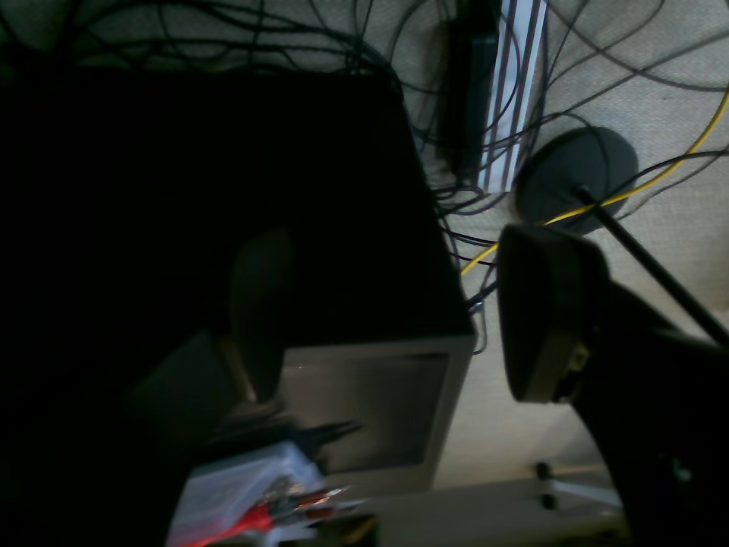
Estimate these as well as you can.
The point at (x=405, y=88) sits 60.9 cm from the camera.
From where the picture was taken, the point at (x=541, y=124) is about 66.2 cm away.
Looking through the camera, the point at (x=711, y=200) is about 79.2 cm away.
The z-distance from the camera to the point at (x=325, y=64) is 58.9 cm.
